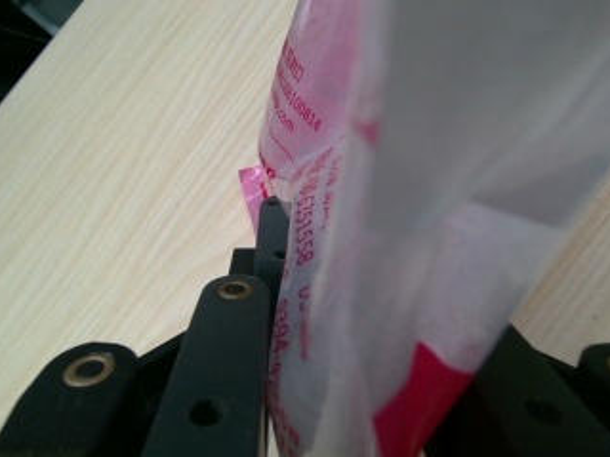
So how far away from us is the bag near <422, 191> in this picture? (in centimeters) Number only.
5.7

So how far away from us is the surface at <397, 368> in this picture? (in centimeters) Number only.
6.2

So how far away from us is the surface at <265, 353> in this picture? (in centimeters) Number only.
6.3

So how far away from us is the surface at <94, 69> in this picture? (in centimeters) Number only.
31.4

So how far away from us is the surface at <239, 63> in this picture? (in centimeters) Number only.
23.4

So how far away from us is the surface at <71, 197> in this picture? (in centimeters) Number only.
26.0

